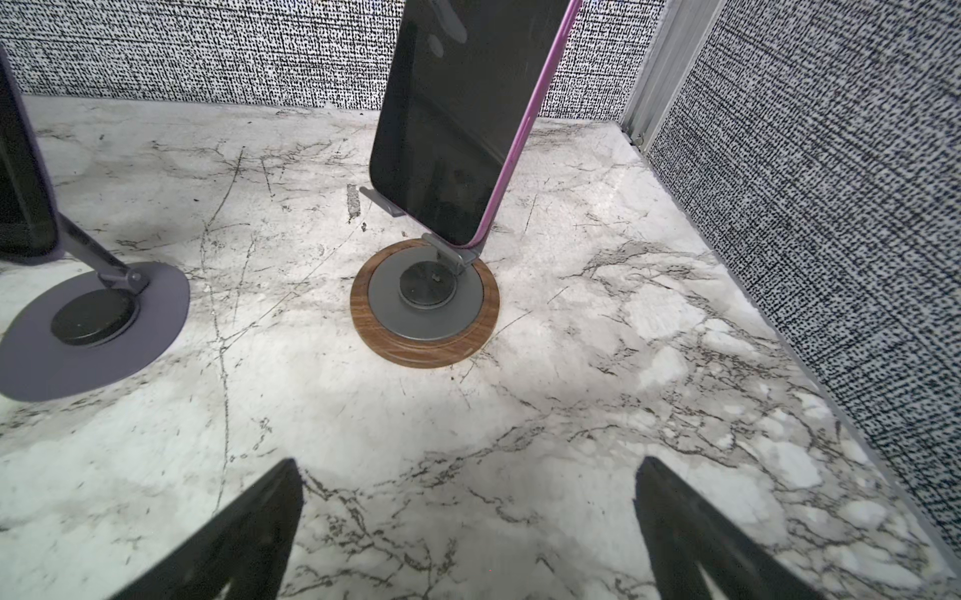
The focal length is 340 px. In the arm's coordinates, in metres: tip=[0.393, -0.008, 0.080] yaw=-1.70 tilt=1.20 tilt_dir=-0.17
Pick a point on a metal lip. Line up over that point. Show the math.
Metal lip: pixel (463, 256)
Spot straight below the gripper: (448, 524)
Offset right in the picture ≈ 0.001 m
Offset up in the picture ≈ 0.087 m
Picture right, in the arm's axes = (cos(yaw), sin(yaw)) = (cos(-1.70), sin(-1.70)) = (-0.129, -0.992)
Picture up, in the arm's axes = (-sin(yaw), cos(yaw)) = (0.992, -0.129)
Move = offset right × picture right + offset up × picture up = 0.001 × (-0.129, -0.992) + 0.087 × (0.992, -0.129) = (0.086, -0.012) m
Target = tip + move = (0.393, -0.008) + (0.086, -0.012) = (0.479, -0.020) m
Distance to move = √(0.086² + (-0.012)²) = 0.087 m
Lined up to begin with (within 0.02 m)? 0.087 ≥ 0.02, so no
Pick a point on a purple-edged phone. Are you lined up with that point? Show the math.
Purple-edged phone: pixel (457, 119)
Spot straight below the gripper: (448, 524)
Offset right in the picture ≈ -0.006 m, ignoring height (the point only appears right of the landing spot because of the viewpoint)
Offset up in the picture ≈ 0.114 m
Picture right, in the arm's axes = (cos(yaw), sin(yaw)) = (cos(-1.70), sin(-1.70)) = (-0.129, -0.992)
Picture up, in the arm's axes = (-sin(yaw), cos(yaw)) = (0.992, -0.129)
Move = offset right × picture right + offset up × picture up = -0.006 × (-0.129, -0.992) + 0.114 × (0.992, -0.129) = (0.114, -0.009) m
Target = tip + move = (0.393, -0.008) + (0.114, -0.009) = (0.507, -0.017) m
Distance to move = √(0.114² + (-0.009)²) = 0.114 m
Lined up (within 0.02 m)? 0.114 ≥ 0.02, so no
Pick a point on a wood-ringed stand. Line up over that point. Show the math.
Wood-ringed stand: pixel (423, 311)
Spot straight below the gripper: (448, 524)
Offset right in the picture ≈ -0.018 m
Offset up in the picture ≈ 0.099 m
Picture right, in the arm's axes = (cos(yaw), sin(yaw)) = (cos(-1.70), sin(-1.70)) = (-0.129, -0.992)
Picture up, in the arm's axes = (-sin(yaw), cos(yaw)) = (0.992, -0.129)
Move = offset right × picture right + offset up × picture up = -0.018 × (-0.129, -0.992) + 0.099 × (0.992, -0.129) = (0.101, 0.005) m
Target = tip + move = (0.393, -0.008) + (0.101, 0.005) = (0.494, -0.003) m
Distance to move = √(0.101² + 0.005²) = 0.101 m
Lined up to begin with (within 0.02 m)? 0.101 ≥ 0.02, so no
